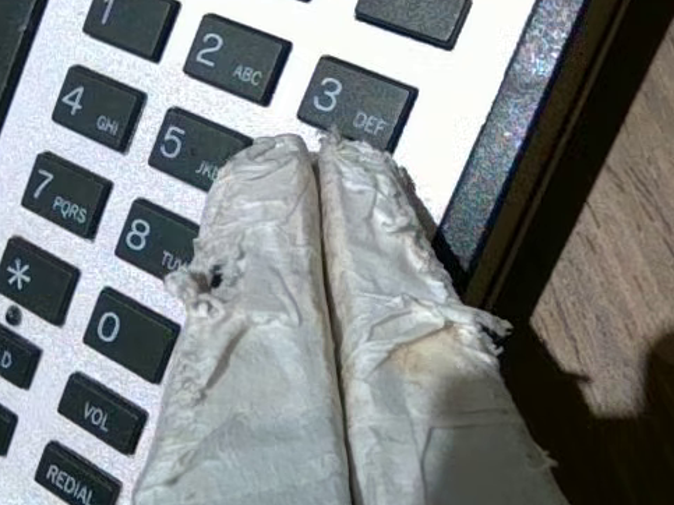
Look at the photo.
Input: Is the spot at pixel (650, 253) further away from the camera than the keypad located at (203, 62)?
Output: Yep.
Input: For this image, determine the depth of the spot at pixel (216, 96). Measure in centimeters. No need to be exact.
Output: 13 cm.
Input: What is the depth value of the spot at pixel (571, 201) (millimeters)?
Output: 159 mm.
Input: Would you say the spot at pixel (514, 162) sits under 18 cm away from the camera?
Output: Yep.
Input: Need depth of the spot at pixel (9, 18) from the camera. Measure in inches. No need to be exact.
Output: 6 in.
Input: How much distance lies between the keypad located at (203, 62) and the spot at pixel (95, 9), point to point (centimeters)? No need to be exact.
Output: 2 cm.
